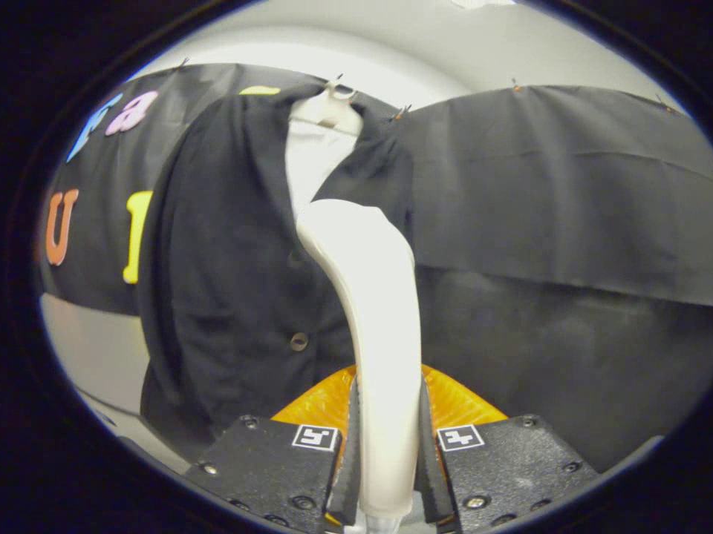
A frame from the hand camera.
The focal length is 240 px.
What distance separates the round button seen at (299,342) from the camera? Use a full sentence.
Along the camera's viewing axis, the round button seen at (299,342) is 28.5 cm out.

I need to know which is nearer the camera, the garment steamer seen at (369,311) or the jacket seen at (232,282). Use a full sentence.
The garment steamer seen at (369,311) and the jacket seen at (232,282) differ in depth, and the closer of them is the garment steamer.

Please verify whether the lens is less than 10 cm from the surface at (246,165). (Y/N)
N.

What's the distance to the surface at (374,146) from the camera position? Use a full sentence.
The distance from the camera to the surface at (374,146) is 32.5 cm.

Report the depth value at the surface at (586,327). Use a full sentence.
The surface at (586,327) lies at roughly 31.4 cm from the camera.

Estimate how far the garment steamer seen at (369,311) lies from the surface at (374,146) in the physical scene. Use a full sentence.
The garment steamer seen at (369,311) lies at a distance from the surface at (374,146) of about 31.8 cm.

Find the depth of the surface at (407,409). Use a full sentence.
The z-distance from the camera to the surface at (407,409) is 9.0 cm.

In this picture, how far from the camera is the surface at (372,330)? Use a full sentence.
Relative to the camera, the surface at (372,330) sits at a depth of 11.1 cm.

